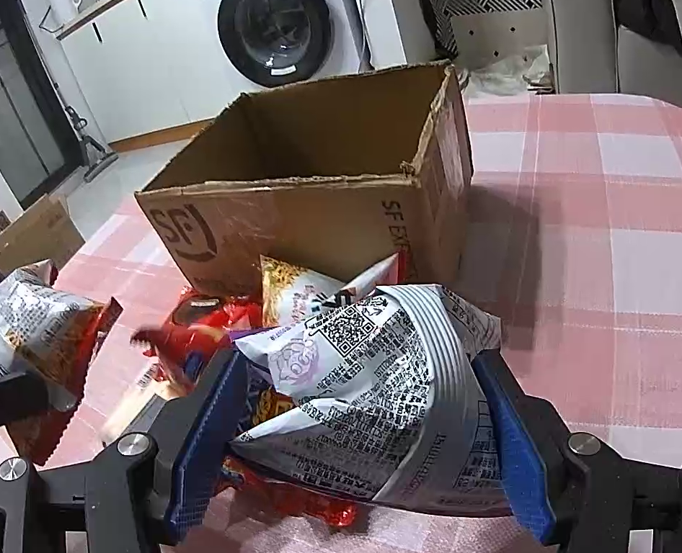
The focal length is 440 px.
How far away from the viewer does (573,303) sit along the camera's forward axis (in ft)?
0.880

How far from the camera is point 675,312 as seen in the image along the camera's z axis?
0.764 ft

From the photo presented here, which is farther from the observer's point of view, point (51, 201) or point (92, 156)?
point (92, 156)

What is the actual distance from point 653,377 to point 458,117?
0.793 ft

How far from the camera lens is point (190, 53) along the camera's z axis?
236.8 cm

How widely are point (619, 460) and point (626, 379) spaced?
0.622 ft

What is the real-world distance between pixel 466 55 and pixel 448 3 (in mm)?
369

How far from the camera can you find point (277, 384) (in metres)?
0.104

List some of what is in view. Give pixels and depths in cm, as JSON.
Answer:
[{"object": "grey sofa", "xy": [649, 65], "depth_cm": 107.9}, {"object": "silver-white snack bag", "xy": [379, 392], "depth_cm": 9.8}]

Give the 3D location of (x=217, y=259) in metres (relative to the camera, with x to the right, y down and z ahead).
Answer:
(-0.095, -0.012, 0.331)

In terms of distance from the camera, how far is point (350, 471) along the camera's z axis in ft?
0.317

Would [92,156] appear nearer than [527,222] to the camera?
No

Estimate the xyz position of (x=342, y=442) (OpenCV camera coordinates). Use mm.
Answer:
(0, 38, 96)

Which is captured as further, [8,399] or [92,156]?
[92,156]

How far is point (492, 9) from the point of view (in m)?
2.271

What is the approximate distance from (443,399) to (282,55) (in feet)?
7.988

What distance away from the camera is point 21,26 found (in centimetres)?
210.9

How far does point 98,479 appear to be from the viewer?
0.211 ft
